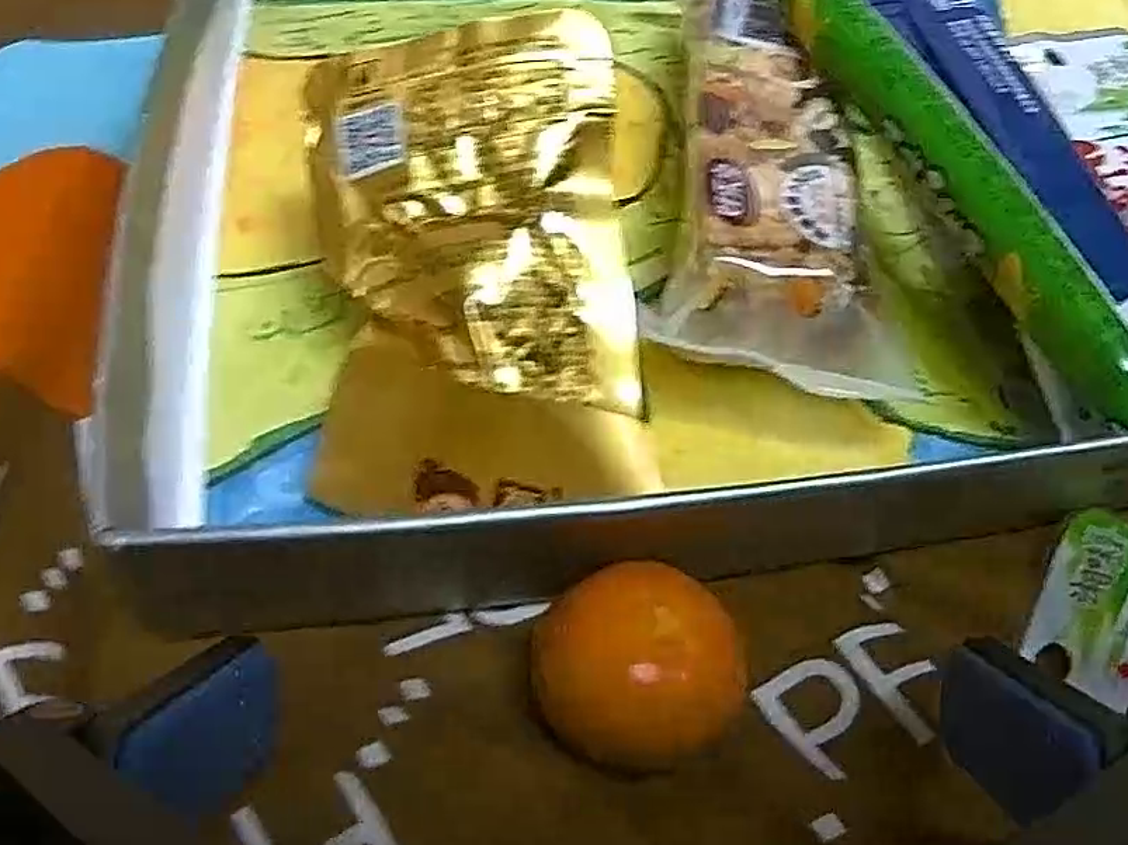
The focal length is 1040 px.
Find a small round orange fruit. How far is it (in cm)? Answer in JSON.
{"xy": [635, 666], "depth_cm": 14.8}
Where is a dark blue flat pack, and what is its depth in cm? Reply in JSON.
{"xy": [991, 90], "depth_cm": 24.9}
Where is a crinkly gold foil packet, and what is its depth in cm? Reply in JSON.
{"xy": [485, 209], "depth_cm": 18.7}
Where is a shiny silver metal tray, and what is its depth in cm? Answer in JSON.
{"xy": [141, 265], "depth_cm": 18.6}
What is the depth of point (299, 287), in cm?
21.8
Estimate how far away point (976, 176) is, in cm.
20.0
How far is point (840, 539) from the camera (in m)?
0.176
